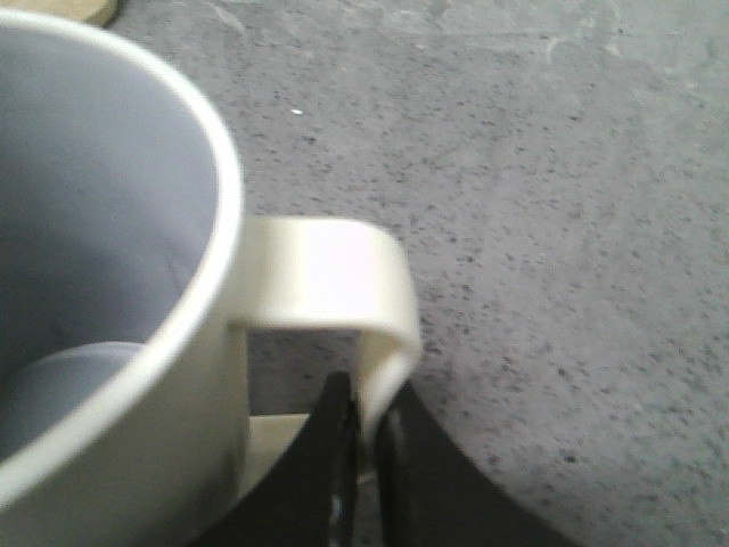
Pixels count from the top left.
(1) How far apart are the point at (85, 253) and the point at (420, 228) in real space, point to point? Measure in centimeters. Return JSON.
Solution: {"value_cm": 11.7}
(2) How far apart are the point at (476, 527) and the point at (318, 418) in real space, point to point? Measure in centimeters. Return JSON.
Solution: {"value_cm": 3.5}
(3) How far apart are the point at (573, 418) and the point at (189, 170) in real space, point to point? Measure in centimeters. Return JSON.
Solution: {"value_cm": 12.3}
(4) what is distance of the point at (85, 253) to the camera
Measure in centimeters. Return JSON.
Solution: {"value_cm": 13.0}
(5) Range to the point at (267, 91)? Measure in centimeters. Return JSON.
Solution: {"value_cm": 27.2}
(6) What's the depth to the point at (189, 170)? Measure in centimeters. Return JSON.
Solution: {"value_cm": 9.5}
